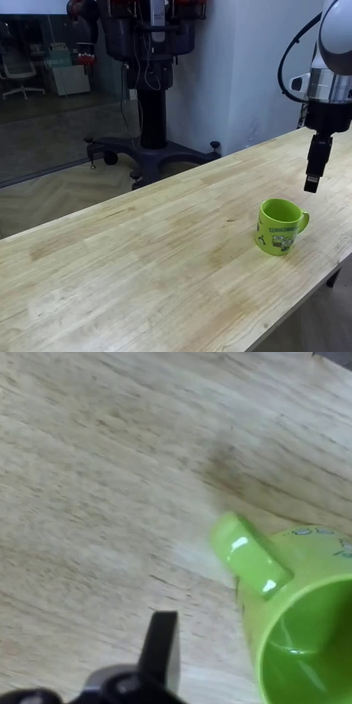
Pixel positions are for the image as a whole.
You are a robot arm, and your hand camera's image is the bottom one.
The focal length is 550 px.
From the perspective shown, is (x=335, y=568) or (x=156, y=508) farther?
(x=156, y=508)

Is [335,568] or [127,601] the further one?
[127,601]

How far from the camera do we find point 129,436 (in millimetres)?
303

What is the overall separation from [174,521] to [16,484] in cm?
8.8

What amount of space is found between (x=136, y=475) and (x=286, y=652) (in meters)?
0.136

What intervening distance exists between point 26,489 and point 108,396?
6.8 centimetres

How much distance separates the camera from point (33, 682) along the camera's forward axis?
33.7 centimetres

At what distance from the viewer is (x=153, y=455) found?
30.5cm

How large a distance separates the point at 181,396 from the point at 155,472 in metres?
0.043

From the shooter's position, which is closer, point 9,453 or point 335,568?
point 335,568

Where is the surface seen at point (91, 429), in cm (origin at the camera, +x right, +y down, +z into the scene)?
(-4.5, -5.2, 30.2)

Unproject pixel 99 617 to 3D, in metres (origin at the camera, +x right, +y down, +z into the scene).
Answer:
(-0.045, 0.053, 0.327)

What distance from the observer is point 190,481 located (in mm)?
308

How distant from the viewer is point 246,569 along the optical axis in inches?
9.45

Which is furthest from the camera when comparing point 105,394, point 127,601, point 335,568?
point 127,601

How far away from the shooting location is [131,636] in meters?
0.329

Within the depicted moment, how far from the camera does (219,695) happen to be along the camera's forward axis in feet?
1.106

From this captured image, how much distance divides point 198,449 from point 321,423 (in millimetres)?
69

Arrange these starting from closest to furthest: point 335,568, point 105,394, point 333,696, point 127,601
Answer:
1. point 335,568
2. point 333,696
3. point 105,394
4. point 127,601

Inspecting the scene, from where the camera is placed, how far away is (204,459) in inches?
12.00

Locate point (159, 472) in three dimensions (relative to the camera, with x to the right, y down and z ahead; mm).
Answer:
(-9, -30, 307)

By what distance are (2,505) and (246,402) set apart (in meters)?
0.145

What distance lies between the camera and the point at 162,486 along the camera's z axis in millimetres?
308
